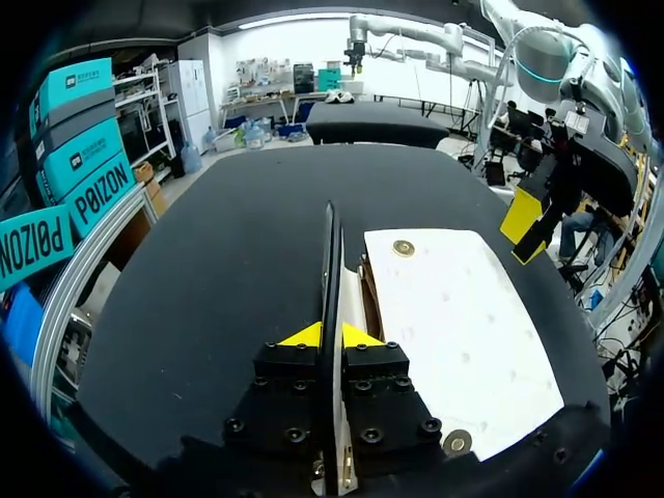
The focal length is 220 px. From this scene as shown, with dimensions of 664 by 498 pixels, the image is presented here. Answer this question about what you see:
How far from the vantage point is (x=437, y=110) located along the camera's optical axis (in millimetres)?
3565

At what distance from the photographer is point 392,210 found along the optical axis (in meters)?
0.33

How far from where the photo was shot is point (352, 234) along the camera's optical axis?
0.29 meters

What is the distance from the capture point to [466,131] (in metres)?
3.72

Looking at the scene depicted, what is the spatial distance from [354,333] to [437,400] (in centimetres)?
6.7

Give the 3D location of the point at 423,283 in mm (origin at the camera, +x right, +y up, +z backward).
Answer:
(70, -27, -155)

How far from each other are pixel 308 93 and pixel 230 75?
5.942 feet

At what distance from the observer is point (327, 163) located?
484 millimetres

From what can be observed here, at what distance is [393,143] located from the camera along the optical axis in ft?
3.01

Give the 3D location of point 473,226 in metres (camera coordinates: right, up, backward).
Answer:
(0.228, 0.033, -0.299)

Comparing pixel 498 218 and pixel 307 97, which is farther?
pixel 307 97

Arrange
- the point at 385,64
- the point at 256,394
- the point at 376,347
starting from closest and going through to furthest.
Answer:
1. the point at 256,394
2. the point at 376,347
3. the point at 385,64

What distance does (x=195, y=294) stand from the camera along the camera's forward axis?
0.22 metres

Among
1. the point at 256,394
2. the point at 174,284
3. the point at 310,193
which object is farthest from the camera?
the point at 310,193

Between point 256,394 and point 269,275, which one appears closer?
point 256,394

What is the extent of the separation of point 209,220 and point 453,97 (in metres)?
5.12

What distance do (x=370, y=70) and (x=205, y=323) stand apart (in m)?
4.61

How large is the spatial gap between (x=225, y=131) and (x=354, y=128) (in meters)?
3.71

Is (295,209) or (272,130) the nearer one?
(295,209)

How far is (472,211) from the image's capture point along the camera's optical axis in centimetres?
33.2

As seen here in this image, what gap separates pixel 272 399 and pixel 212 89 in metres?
4.76

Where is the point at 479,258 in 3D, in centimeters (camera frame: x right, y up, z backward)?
(14.0, -1.1, -17.3)

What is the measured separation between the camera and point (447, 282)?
0.15 metres
